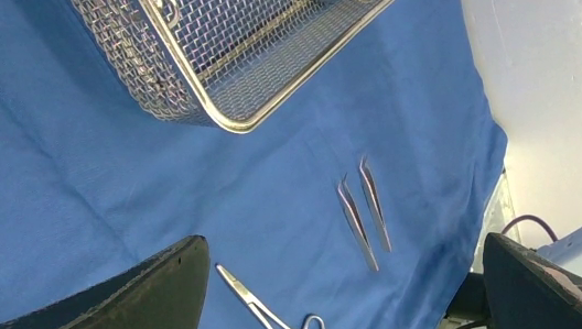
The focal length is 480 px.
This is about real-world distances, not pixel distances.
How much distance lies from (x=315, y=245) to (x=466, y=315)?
292 mm

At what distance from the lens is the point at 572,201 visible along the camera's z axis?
780 mm

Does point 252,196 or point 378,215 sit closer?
point 252,196

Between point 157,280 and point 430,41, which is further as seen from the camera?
point 430,41

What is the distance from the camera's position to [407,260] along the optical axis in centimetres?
52.6

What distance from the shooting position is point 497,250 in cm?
12.4

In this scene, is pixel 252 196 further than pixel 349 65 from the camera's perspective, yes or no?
No

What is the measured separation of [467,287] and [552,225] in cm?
35.5

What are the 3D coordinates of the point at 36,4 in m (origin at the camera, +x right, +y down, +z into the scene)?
(-0.122, -0.077, 0.248)

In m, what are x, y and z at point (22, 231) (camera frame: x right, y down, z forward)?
(-0.127, 0.033, 0.243)

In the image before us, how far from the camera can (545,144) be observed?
0.746m

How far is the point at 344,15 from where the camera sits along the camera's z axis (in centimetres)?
35.9

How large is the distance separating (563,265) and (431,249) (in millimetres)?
157

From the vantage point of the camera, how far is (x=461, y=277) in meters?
0.612

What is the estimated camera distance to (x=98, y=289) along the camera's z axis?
0.101 m

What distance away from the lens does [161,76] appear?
238mm

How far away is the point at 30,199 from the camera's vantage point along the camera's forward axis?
246 mm

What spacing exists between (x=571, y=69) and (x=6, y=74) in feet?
2.256

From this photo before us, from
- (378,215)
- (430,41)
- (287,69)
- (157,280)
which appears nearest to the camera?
(157,280)

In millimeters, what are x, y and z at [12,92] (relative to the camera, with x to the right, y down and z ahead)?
(-129, -33, 240)

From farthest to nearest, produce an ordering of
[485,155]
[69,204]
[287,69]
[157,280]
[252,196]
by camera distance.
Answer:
[485,155] > [252,196] > [287,69] > [69,204] > [157,280]

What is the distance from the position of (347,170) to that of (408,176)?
0.119 m

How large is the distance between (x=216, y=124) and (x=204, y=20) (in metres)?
0.109
